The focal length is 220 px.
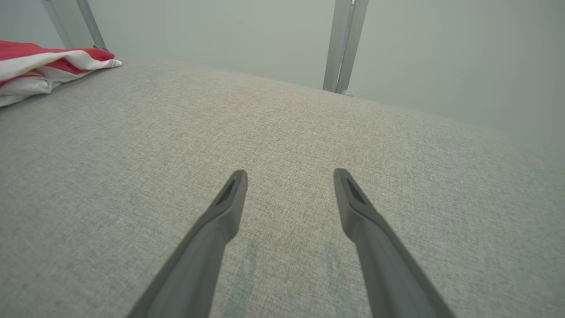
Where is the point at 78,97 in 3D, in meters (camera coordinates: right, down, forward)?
(-0.256, -0.075, 0.262)

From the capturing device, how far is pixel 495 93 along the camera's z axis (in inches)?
18.08

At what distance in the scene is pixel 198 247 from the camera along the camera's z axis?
0.225 ft

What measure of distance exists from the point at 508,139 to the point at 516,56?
321 mm

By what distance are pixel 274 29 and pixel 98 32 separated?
0.730 m

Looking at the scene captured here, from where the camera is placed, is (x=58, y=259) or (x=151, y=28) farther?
(x=151, y=28)

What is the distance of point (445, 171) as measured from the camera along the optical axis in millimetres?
190

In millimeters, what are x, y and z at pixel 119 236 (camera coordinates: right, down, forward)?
(-102, 50, 133)

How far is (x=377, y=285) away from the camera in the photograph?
6.2 cm

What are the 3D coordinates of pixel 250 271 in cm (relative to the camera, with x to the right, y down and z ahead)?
(-1.8, 6.5, 12.2)

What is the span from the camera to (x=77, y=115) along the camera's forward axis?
0.758ft

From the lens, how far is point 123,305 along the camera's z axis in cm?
10.7

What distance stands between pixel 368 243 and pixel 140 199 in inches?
6.04

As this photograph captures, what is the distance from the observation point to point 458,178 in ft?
0.605

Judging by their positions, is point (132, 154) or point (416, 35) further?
point (416, 35)

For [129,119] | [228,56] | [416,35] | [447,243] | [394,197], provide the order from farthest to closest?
[228,56] > [416,35] > [129,119] > [394,197] > [447,243]

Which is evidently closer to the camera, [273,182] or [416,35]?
[273,182]

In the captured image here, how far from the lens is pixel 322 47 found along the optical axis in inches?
21.27

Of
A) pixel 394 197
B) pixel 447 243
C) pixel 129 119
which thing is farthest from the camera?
pixel 129 119

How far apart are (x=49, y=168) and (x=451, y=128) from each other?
1.333ft

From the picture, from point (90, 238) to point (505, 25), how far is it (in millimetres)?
680

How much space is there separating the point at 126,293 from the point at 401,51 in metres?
0.603

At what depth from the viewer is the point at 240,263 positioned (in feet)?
0.411
